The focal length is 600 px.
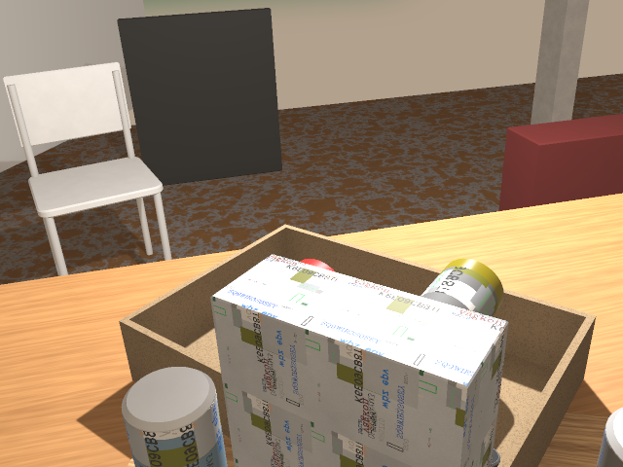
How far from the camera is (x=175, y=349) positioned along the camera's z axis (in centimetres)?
54.8

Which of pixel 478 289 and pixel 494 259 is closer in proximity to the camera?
pixel 478 289

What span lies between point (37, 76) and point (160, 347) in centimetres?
201.5

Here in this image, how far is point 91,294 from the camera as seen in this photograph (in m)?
0.789

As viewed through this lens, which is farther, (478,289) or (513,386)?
(513,386)

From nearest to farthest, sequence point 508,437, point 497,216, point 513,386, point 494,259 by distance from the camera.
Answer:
1. point 508,437
2. point 513,386
3. point 494,259
4. point 497,216

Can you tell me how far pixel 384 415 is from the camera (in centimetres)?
29.8

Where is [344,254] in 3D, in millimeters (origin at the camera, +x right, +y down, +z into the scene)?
(39, 25, 724)

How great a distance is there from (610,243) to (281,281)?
664 mm

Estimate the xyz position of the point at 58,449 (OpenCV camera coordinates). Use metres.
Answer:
(-0.231, 0.197, 0.547)

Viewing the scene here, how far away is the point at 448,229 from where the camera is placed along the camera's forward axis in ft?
2.989

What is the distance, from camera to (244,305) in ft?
1.077

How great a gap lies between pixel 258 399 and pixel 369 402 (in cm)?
8.1

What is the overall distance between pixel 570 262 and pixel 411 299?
56.3 cm

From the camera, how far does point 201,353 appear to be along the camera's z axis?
0.658 m

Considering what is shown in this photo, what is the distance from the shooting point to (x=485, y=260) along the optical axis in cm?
82.1

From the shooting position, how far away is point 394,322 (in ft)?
1.007

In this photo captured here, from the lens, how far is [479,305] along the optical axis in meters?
0.536

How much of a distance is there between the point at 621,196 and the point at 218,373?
0.780 m

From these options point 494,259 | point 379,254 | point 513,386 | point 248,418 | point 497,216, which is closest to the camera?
point 248,418

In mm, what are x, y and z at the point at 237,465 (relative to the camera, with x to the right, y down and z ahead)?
(-49, 153, 395)

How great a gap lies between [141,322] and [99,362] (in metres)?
0.092
